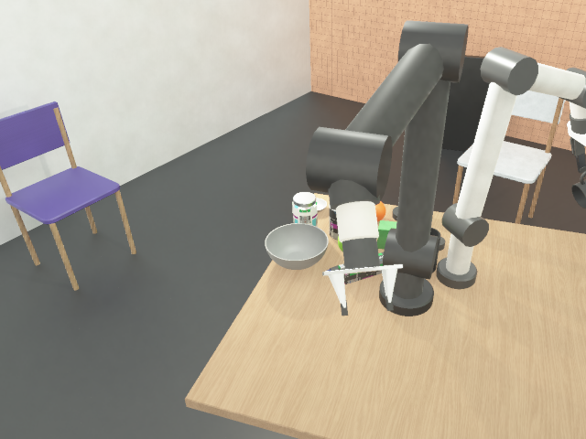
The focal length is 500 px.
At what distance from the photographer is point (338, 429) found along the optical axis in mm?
1009

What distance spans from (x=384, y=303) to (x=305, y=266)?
0.787ft

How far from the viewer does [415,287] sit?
1.242m

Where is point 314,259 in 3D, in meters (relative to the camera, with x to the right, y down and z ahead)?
(0.059, 0.109, 1.374)

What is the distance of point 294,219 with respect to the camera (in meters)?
1.554

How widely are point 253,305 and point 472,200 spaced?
0.614 metres

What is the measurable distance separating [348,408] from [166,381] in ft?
4.605

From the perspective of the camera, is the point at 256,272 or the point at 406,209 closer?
the point at 406,209

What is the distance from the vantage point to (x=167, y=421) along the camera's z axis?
2.076 metres

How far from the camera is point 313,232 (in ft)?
4.910

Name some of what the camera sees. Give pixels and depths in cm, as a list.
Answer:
- bowl (297, 245): 151.0 cm
- jar (305, 208): 150.9 cm

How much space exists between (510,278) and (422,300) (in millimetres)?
295

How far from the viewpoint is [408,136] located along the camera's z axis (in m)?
1.042

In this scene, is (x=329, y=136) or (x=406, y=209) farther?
(x=406, y=209)

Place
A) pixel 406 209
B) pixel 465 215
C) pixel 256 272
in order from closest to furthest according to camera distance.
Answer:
pixel 406 209
pixel 465 215
pixel 256 272

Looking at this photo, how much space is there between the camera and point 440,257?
4.757 feet

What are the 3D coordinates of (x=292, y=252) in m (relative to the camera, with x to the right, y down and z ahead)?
(-0.001, 0.099, 1.494)

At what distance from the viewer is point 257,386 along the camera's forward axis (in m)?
1.108
